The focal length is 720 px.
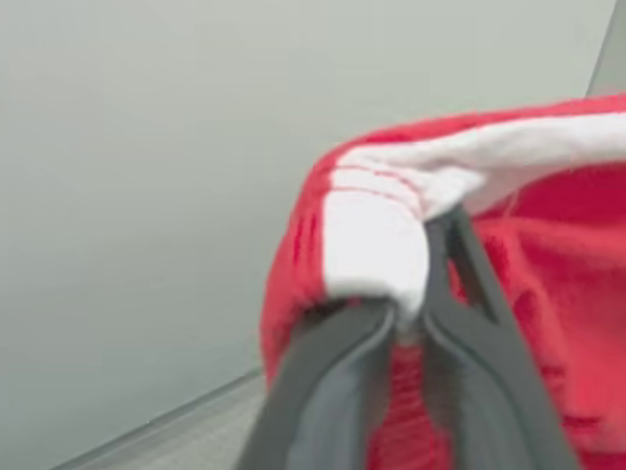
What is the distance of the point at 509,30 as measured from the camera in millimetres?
813

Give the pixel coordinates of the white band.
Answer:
(617, 135)

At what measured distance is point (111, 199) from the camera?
61.6 centimetres

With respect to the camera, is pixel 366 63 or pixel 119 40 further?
pixel 366 63

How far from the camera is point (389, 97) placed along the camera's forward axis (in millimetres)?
756

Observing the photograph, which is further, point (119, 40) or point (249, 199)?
point (249, 199)

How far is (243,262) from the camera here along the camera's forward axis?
29.88 inches

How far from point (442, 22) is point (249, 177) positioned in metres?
0.266

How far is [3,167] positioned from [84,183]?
0.218 feet

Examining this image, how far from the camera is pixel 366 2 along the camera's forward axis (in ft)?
2.169

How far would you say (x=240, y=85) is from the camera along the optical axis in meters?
0.626

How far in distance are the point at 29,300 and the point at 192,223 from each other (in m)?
0.152

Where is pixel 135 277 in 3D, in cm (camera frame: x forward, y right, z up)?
(68.3, -16.2, -3.8)

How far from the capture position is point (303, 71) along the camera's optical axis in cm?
66.2

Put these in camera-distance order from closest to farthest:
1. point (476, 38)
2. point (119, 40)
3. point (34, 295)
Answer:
point (119, 40)
point (34, 295)
point (476, 38)

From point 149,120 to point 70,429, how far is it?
12.66 inches

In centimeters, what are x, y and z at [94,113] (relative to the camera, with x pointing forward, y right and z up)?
(55.9, -16.6, 9.4)

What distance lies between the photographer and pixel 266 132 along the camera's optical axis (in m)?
0.678
